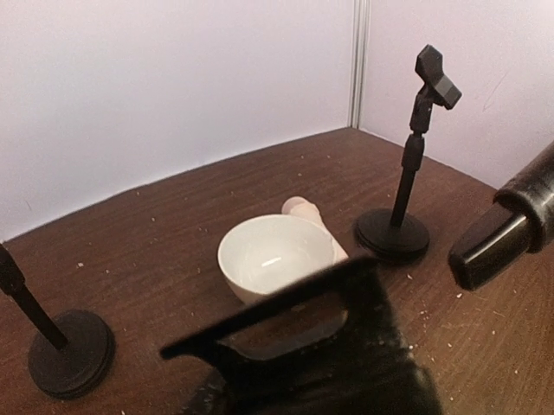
Which is more close to camera, the spot at column 238, row 259 or the spot at column 167, row 150?
Options: the spot at column 238, row 259 | the spot at column 167, row 150
-> the spot at column 238, row 259
Which is more close to camera, the spot at column 477, row 347 or the spot at column 81, row 280?
Options: the spot at column 81, row 280 | the spot at column 477, row 347
-> the spot at column 477, row 347
Which is more close to camera, the spot at column 227, row 74 or the spot at column 394, row 222?
Options: the spot at column 394, row 222 | the spot at column 227, row 74
-> the spot at column 394, row 222
camera to the spot at column 430, row 360 distance pls
Options: 23.8 centimeters | 44.4 centimeters
-> 23.8 centimeters
